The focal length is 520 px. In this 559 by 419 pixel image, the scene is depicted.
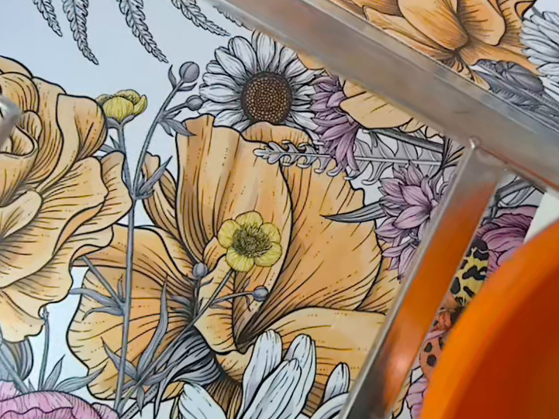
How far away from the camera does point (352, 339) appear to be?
56.8 cm

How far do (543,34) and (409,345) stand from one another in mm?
289

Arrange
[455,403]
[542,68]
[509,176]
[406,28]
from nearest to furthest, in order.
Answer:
1. [455,403]
2. [509,176]
3. [542,68]
4. [406,28]

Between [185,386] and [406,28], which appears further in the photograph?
[185,386]

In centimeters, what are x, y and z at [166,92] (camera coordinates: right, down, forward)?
(-11.0, -11.6, 58.7)

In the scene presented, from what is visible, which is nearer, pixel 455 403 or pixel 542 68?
pixel 455 403

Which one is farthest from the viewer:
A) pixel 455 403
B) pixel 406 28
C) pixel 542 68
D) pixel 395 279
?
pixel 395 279

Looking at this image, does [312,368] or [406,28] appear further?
[312,368]

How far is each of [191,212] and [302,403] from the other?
0.715 feet

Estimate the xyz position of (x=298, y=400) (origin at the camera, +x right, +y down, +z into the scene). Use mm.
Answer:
(28, 184, 576)

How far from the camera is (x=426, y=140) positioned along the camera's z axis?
0.554 meters

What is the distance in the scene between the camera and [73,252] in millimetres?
601

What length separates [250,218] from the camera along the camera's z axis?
57.9cm

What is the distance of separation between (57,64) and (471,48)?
419 millimetres

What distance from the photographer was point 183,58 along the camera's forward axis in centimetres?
58.4

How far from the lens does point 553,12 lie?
30.4 centimetres

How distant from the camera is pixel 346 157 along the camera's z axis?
22.26 inches

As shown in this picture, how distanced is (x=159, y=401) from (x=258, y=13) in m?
0.505

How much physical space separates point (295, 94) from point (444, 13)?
206mm

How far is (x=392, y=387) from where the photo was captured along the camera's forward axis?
0.150m

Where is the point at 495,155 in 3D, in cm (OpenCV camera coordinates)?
(6.3, -1.4, 14.1)

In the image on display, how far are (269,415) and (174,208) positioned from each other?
0.222 meters

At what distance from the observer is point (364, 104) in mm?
562
